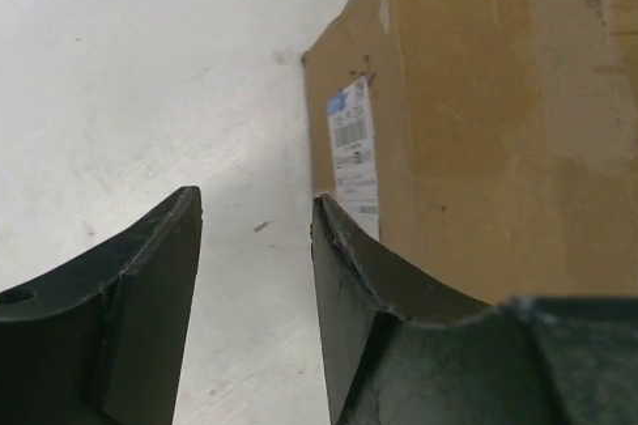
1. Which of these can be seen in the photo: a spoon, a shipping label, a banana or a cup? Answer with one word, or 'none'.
Label
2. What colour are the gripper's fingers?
Dark grey to black
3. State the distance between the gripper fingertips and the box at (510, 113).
0.108m
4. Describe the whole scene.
A worn cardboard box with a printed label on its side sits at the right on a pale, scuffed surface. The two dark fingers of a gripper reach in from the bottom of the view, with an open gap between them. A few small bits of debris and marks are scattered on the surface.
